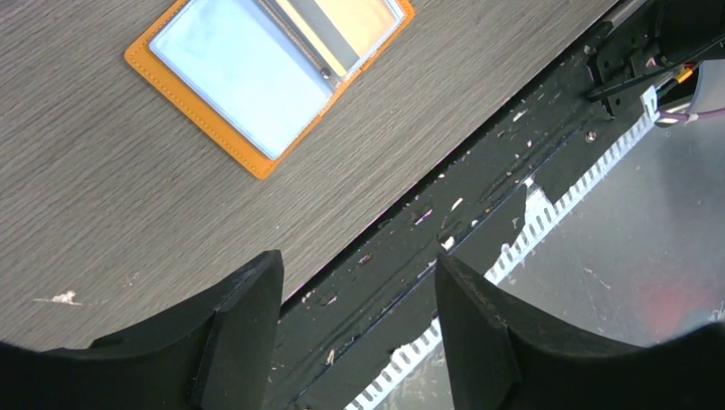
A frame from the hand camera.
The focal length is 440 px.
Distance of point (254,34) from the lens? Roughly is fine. 10 in
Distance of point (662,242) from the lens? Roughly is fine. 20 in
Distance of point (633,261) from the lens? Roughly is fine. 19 in
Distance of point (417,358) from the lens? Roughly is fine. 15 in
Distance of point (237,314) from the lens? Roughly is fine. 4 in
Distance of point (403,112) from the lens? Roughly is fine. 13 in
